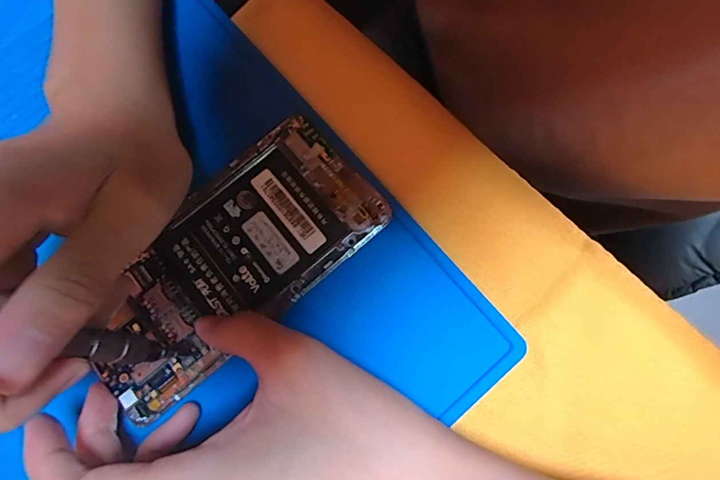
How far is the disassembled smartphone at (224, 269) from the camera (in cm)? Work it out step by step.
Edges: (97, 371), (346, 162)
Actual span across the view ≈ 14.6 cm
Apparent span = √((346 - 97)² + (371 - 162)²) = 325 px
Focal length ≈ 430 px
Depth = focal length · actual span / apparent span = 430 · 14.6 / 325 = 19.3 cm
